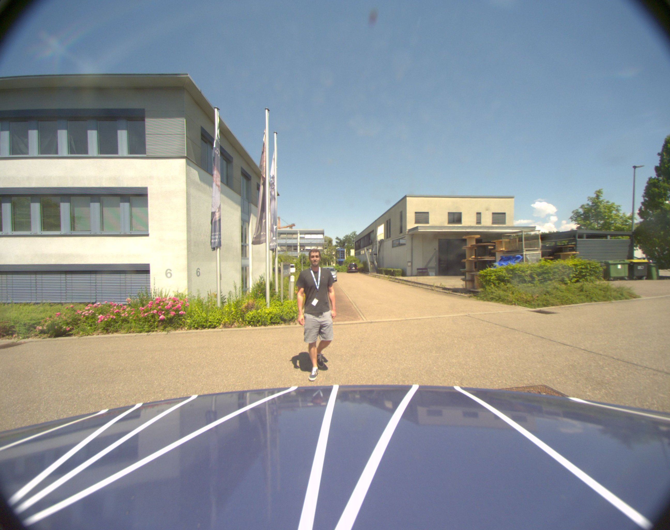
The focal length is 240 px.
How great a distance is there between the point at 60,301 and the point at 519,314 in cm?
1765

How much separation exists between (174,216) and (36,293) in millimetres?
6840

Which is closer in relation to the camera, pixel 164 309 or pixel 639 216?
pixel 164 309

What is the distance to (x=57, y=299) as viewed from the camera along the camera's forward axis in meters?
10.0

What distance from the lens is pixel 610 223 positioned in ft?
69.1

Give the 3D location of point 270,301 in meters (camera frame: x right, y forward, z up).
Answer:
(-2.09, 7.48, -1.07)

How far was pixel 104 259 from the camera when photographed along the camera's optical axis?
9.85m

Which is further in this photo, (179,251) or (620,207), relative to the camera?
(620,207)

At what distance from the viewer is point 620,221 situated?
2076 cm

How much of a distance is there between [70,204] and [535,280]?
19.7 m

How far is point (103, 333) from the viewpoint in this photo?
6197 mm

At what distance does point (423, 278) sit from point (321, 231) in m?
37.6

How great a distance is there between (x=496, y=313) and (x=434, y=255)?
66.2ft

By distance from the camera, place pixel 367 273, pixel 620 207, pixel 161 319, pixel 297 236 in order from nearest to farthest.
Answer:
pixel 161 319 < pixel 620 207 < pixel 367 273 < pixel 297 236

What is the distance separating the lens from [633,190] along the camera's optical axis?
17.6 meters

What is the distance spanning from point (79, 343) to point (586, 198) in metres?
35.8

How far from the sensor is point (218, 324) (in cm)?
647

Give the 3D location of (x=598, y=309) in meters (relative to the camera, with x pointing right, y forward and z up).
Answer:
(8.70, 7.80, -1.39)

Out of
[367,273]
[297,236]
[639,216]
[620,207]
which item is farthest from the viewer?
[297,236]

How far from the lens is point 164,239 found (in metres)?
9.80

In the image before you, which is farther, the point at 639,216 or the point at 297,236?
the point at 297,236

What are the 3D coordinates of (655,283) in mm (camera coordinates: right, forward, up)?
(18690, 13797, -944)

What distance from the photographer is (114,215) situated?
10107 millimetres
